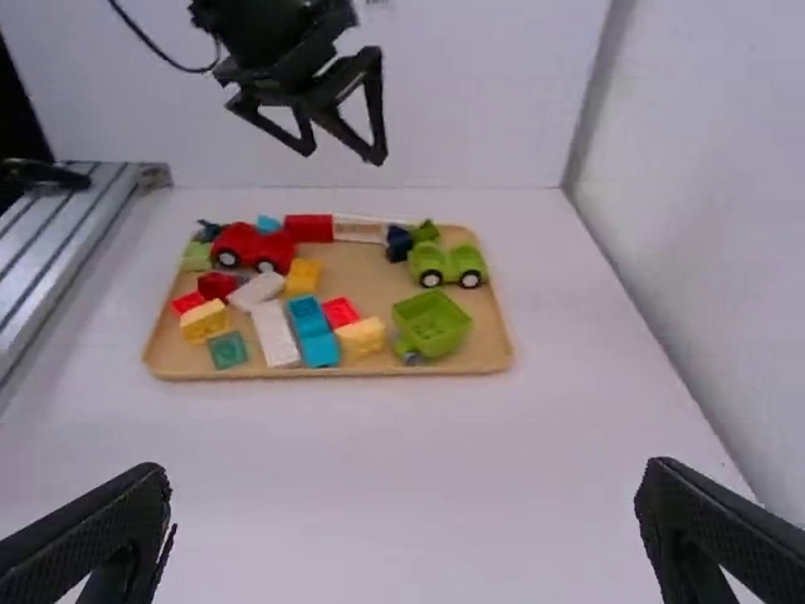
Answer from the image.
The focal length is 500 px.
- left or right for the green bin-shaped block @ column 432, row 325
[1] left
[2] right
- [2]
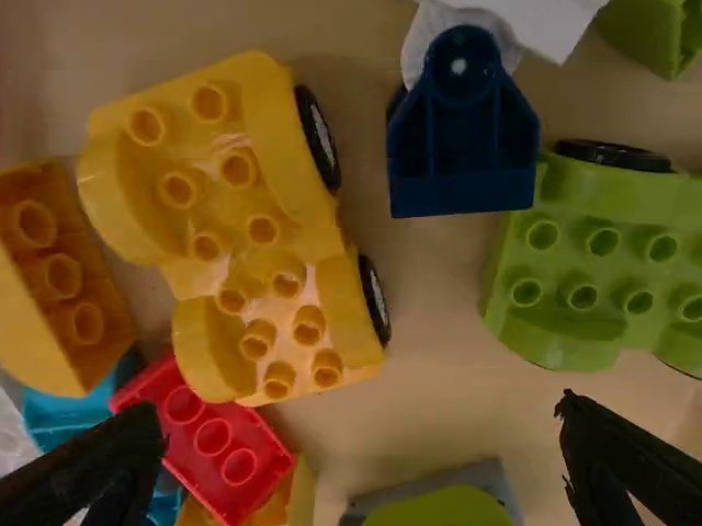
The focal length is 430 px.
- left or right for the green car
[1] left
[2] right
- [2]
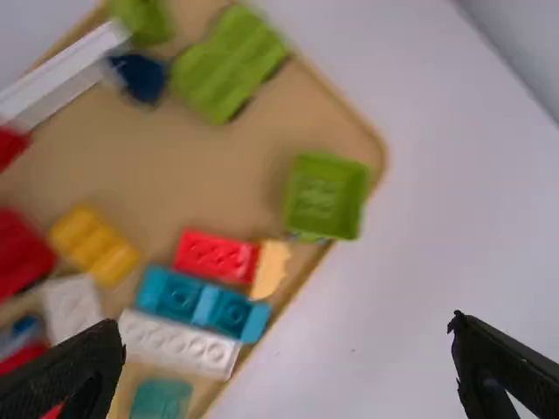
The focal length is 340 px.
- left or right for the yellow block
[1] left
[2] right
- [1]
